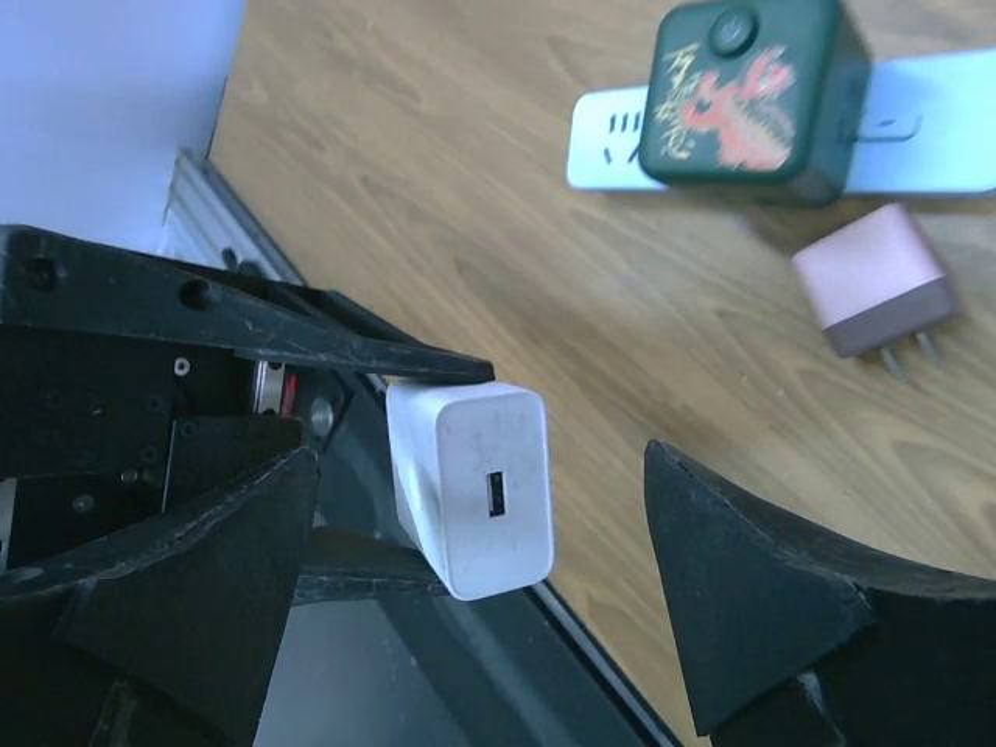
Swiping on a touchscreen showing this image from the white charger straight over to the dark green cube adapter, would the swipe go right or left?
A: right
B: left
A
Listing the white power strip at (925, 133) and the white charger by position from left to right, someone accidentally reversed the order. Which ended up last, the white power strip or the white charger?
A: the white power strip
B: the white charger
B
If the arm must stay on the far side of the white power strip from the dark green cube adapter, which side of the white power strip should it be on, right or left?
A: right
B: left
A
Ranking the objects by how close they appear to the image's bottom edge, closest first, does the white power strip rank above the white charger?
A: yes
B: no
B
